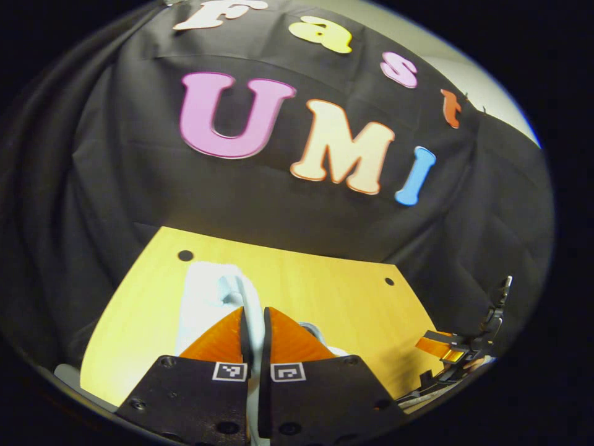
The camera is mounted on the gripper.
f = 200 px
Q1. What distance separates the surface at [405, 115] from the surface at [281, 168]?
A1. around 53.0 centimetres

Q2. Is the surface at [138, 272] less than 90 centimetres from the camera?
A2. yes

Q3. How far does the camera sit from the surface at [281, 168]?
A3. around 56.0 centimetres

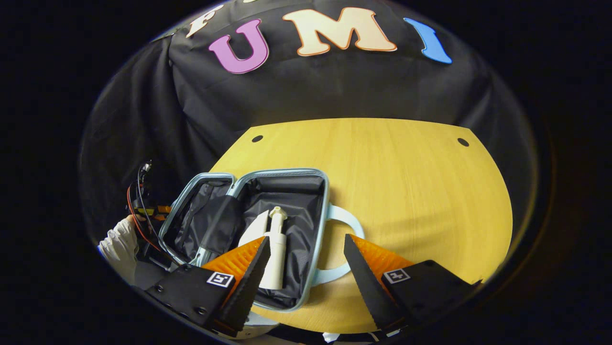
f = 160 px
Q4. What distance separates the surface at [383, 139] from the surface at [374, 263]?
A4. around 49.3 centimetres

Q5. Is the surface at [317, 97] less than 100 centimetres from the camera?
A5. yes

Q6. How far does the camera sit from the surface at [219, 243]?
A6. around 24.3 centimetres

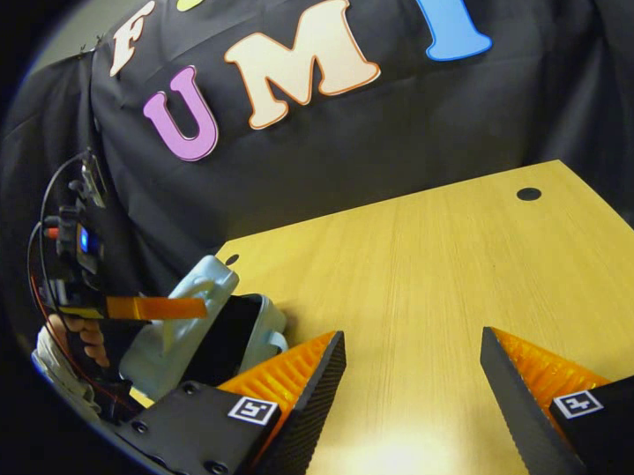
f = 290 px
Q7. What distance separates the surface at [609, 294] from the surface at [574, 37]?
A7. around 73.6 centimetres

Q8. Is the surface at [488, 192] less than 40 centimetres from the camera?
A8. no

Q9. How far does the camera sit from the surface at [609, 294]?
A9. around 22.3 centimetres

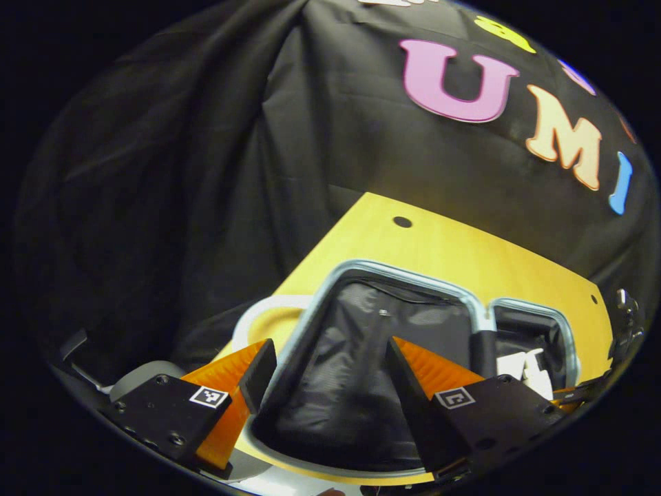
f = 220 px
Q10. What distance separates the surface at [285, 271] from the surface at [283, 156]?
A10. around 54.7 centimetres

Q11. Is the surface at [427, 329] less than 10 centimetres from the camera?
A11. no

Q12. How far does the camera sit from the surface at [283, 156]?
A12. around 63.2 centimetres

